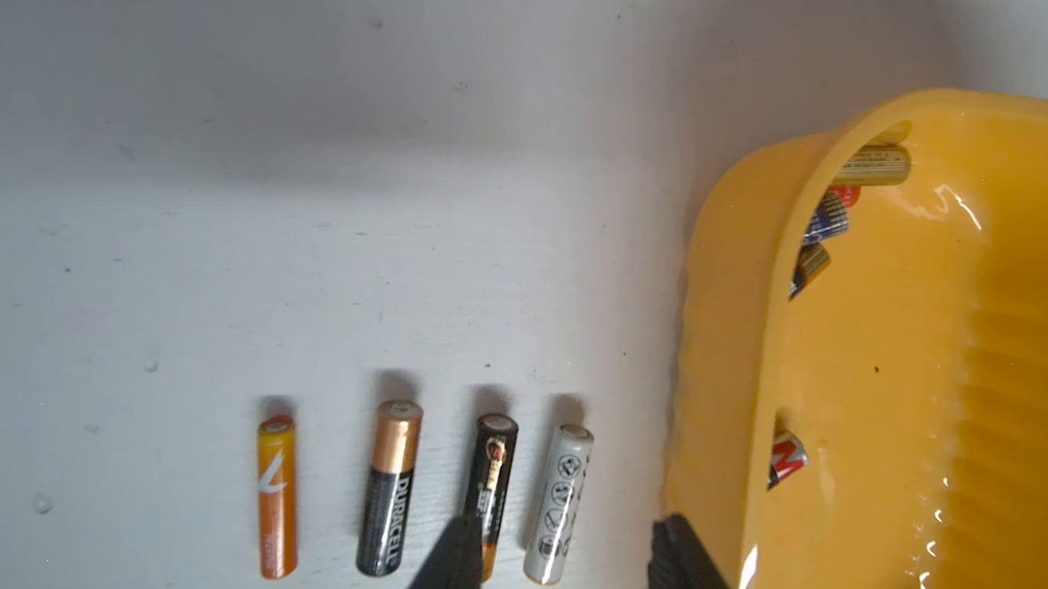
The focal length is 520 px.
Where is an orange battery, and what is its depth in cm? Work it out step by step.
Position in the image: (277, 493)
Edges: (276, 415), (278, 578)
Apparent span = √((278 - 276)² + (578 - 415)²) = 163 px
Actual span ≈ 4.6 cm
Distance = focal length · actual span / apparent span = 520 · 4.6 / 163 = 14.7 cm
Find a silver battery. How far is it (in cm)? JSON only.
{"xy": [559, 503], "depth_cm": 17.2}
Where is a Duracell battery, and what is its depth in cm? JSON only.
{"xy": [390, 493], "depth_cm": 15.7}
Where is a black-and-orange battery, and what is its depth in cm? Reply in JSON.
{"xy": [494, 478], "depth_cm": 16.5}
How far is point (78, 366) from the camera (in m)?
0.142
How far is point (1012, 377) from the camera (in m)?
0.211
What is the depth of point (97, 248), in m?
0.140
